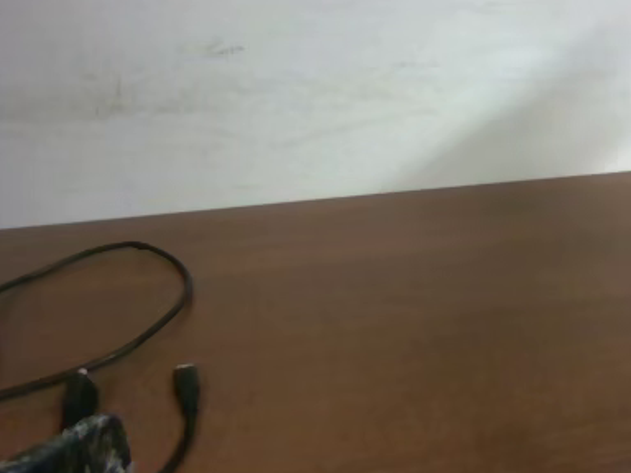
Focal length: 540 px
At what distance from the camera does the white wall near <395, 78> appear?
Maybe 22.6 inches.
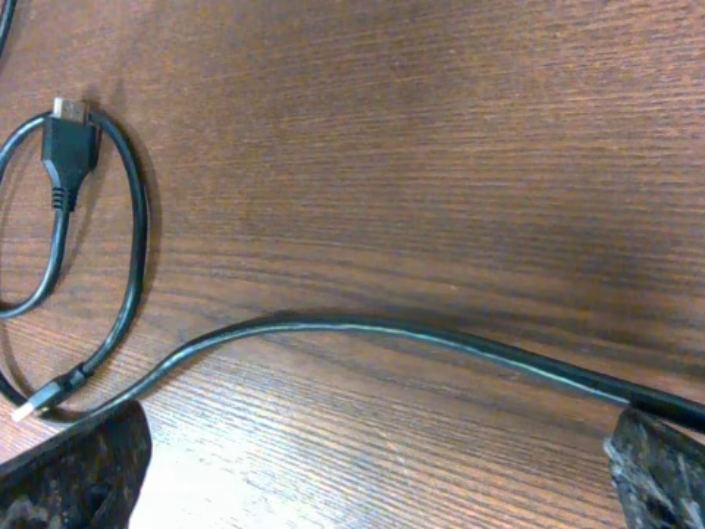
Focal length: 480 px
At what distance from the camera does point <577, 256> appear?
Maybe 4.7 inches.
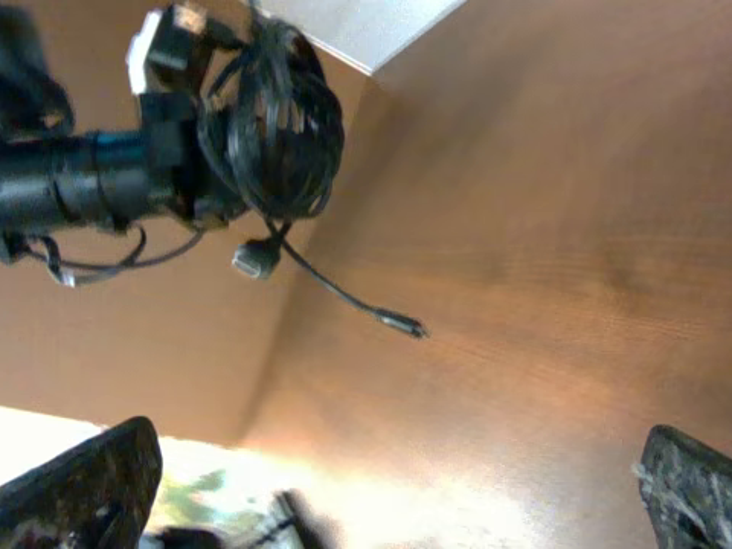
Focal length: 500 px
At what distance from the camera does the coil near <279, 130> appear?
Maybe 10.1 inches.
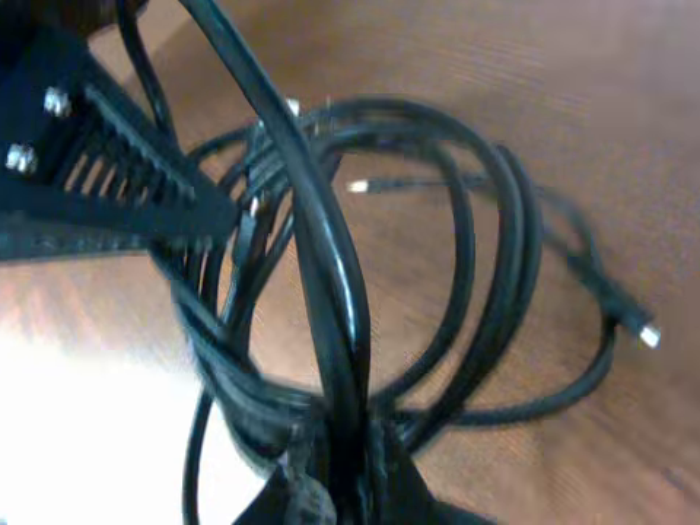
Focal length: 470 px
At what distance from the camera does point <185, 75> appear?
Maybe 24.0 inches.
